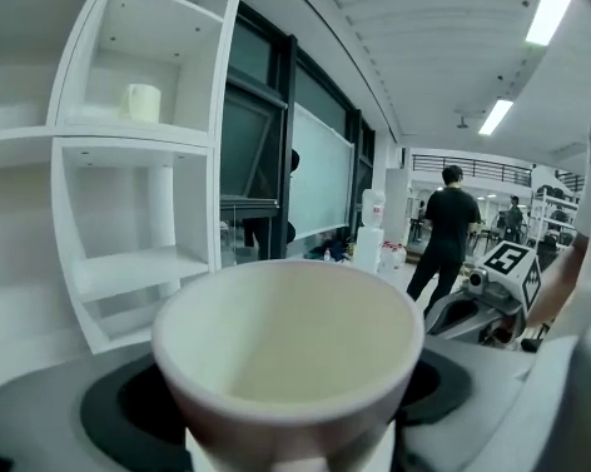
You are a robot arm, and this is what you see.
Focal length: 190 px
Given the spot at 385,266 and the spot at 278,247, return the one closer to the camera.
The spot at 278,247
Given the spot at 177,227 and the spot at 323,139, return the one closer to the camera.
The spot at 177,227
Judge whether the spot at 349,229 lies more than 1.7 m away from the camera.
Yes
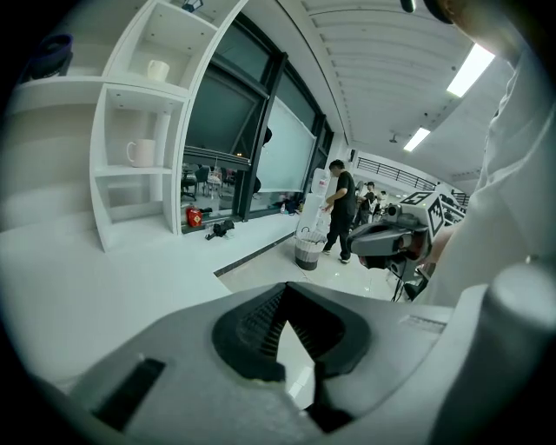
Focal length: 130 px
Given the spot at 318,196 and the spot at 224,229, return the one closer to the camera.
The spot at 224,229
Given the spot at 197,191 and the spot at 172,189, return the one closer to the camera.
The spot at 172,189
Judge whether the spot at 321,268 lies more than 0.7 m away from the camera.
Yes
